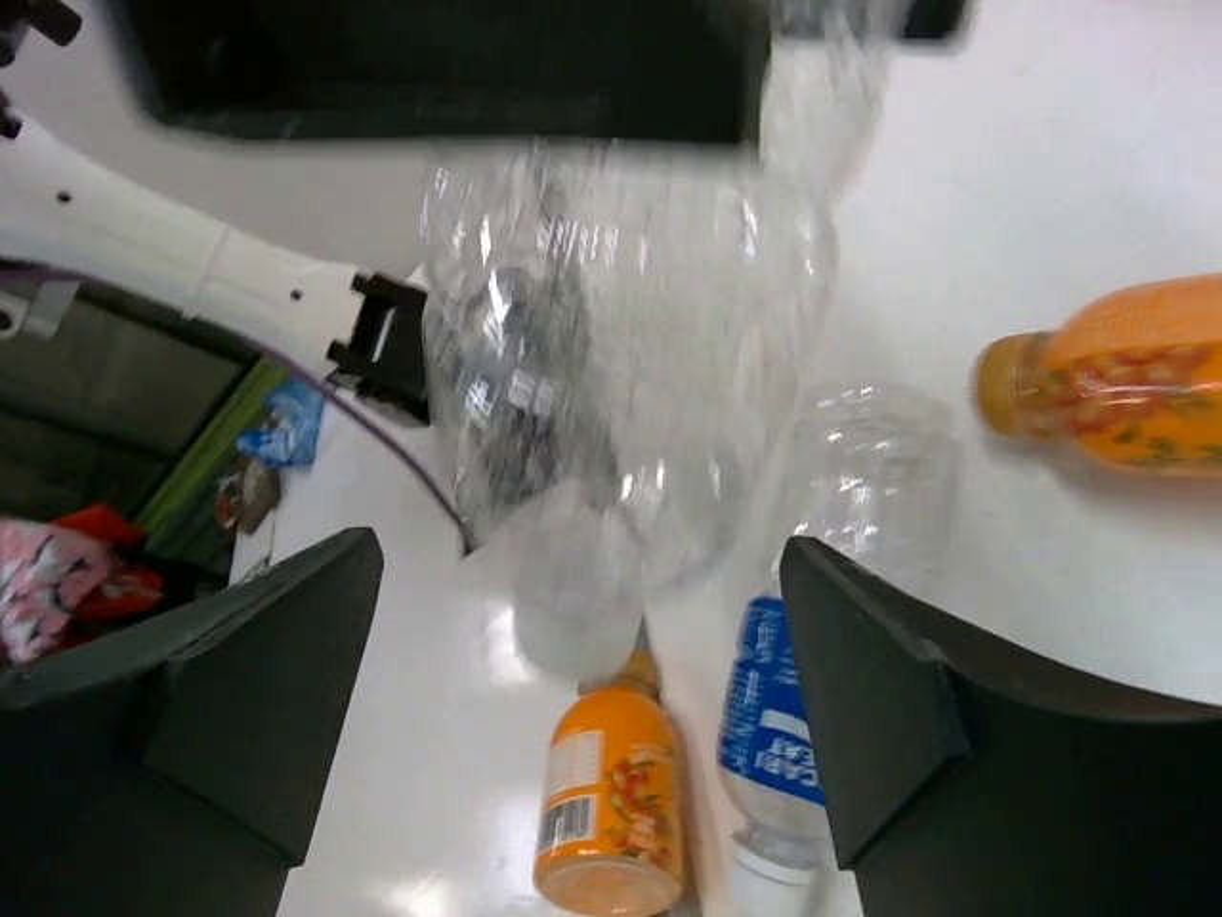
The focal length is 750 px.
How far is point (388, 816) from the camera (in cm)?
53.8
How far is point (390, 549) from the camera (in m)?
0.676
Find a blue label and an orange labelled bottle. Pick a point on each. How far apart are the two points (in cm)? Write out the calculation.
Blue label: pixel (766, 736), depth ≈ 27.6 cm
Orange labelled bottle: pixel (608, 860), depth ≈ 30.2 cm
Offset in the image plane ≈ 8.4 cm
Depth offset = 30.2 − 27.6 = 2.6 cm
Distance = √(offset in the image plane² + depth offset²) = √(8.4² + 2.6²) = 8.8 cm
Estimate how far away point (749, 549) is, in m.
0.387
